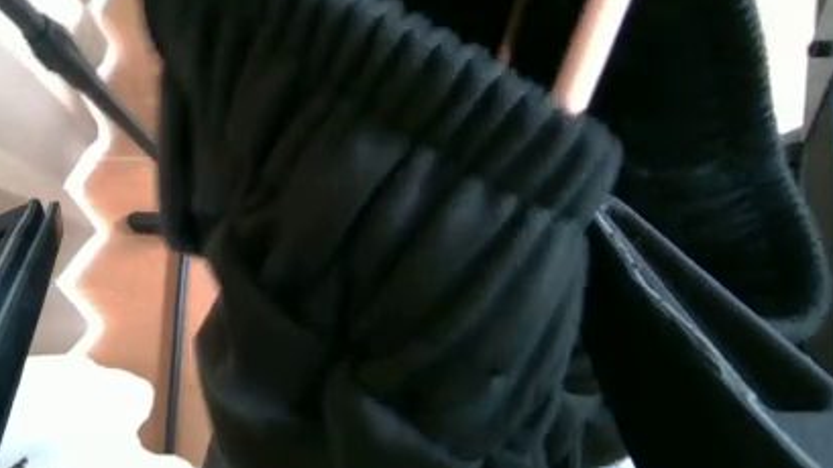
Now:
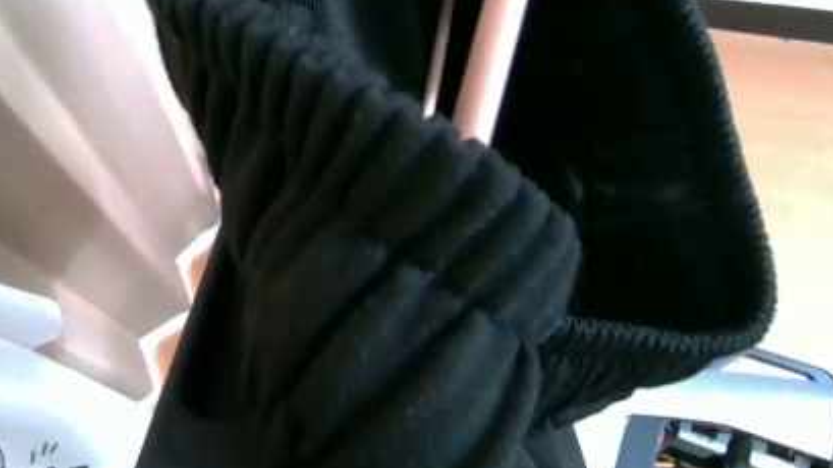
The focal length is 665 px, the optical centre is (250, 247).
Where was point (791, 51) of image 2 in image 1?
out of view
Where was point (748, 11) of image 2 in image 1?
out of view
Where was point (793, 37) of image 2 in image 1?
out of view
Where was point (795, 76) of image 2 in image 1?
out of view
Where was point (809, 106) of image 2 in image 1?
out of view
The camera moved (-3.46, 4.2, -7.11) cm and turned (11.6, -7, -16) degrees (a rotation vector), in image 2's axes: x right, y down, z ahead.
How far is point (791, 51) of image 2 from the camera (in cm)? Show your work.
Same point in image 1: out of view, so can't triangulate
Depth ≈ 146.2 cm
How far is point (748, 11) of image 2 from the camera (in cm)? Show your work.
Same point in image 1: out of view, so can't triangulate
Depth ≈ 146.4 cm
